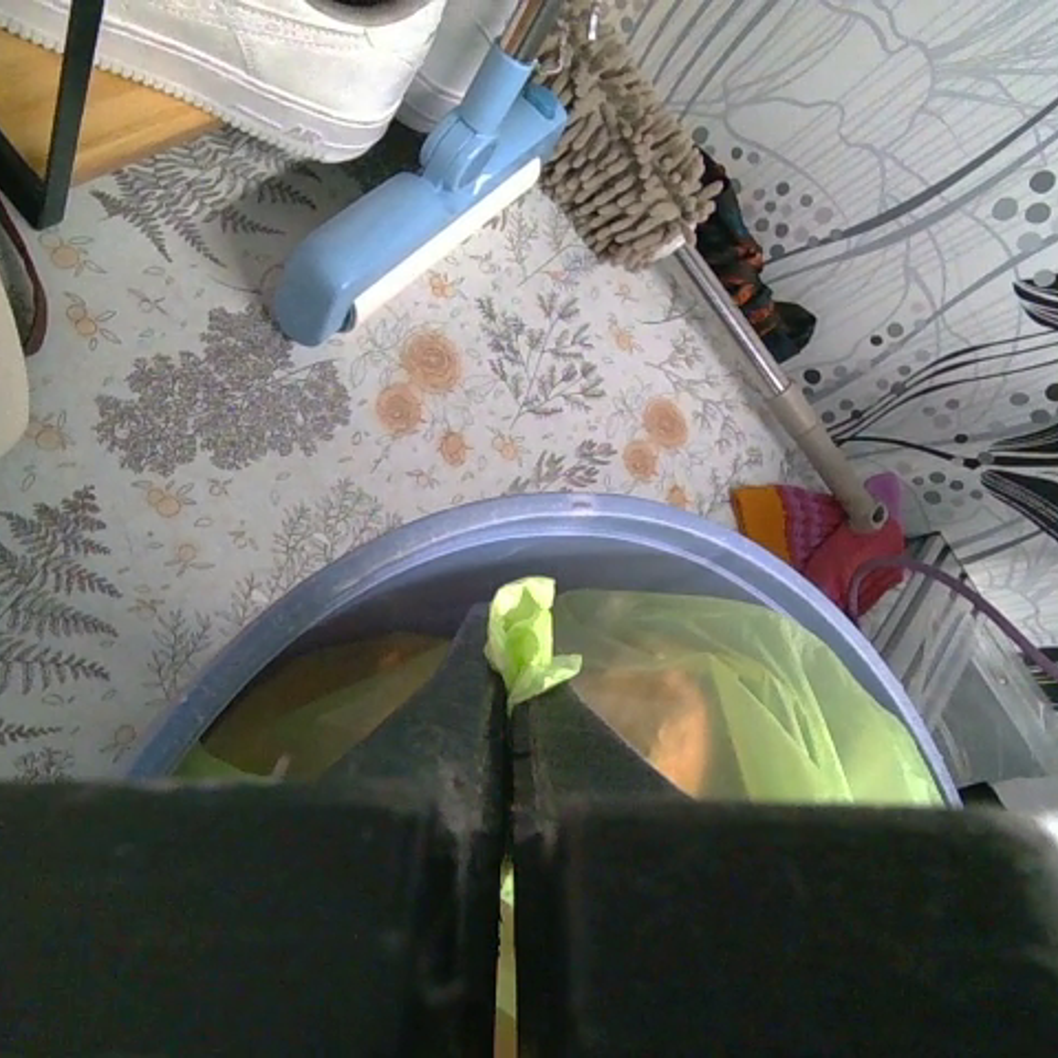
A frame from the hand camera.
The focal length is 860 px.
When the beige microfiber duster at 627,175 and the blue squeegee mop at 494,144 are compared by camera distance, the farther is the beige microfiber duster.
